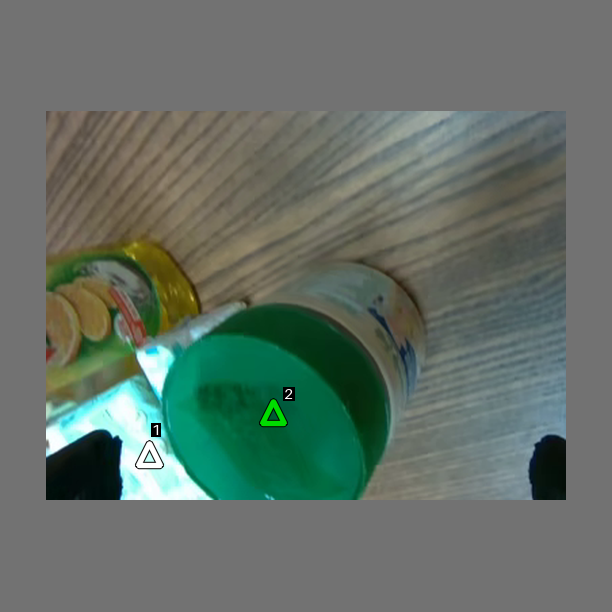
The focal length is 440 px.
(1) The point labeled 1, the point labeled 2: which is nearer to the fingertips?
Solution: The point labeled 2
